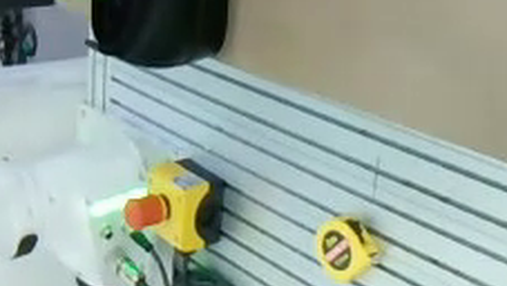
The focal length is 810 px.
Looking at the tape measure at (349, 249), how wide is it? 59 mm.
